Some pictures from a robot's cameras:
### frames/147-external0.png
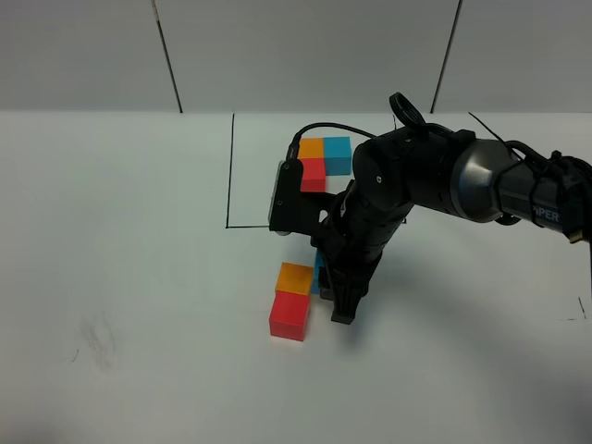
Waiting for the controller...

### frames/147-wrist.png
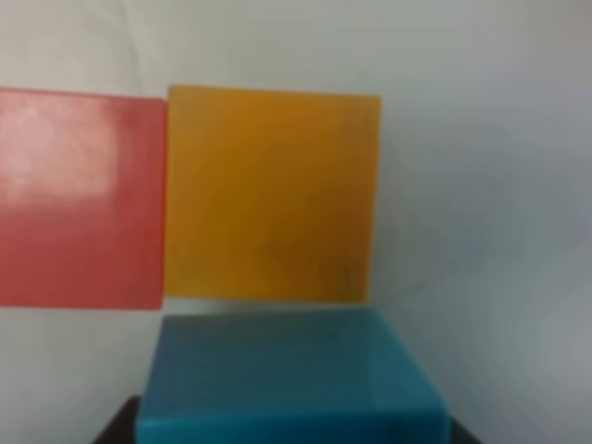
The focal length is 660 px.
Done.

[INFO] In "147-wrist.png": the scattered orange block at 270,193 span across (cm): 4.0
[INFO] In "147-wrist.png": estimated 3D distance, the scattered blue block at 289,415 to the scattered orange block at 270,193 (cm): 4.8
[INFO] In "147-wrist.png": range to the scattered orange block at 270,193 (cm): 12.4
